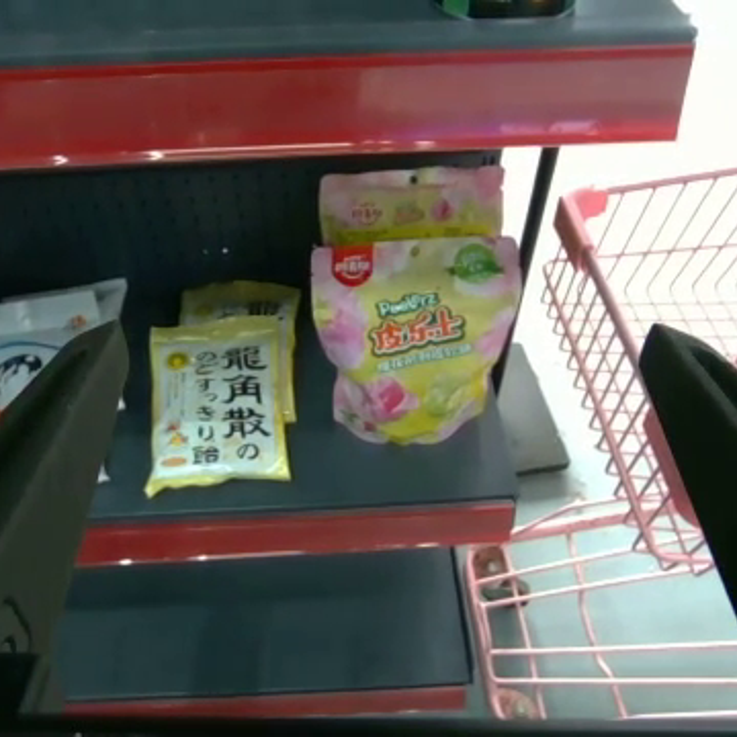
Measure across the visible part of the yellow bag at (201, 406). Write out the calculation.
Actual size ≈ 12.2 cm
Edge pixels: (151, 409), (278, 402)
Size in the image = √((278 - 151)² + (409 - 402)²) = 127 px
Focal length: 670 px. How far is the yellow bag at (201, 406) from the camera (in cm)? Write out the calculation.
Distance = focal length · actual size / size in the image = 670 · 12.2 / 127 = 64.4 cm
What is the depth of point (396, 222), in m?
0.585
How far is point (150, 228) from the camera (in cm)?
70.9
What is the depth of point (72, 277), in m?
0.750
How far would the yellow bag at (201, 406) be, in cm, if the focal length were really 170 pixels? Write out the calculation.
Distance = focal length · actual size / size in the image = 170 · 12.2 / 127 = 16.3 cm
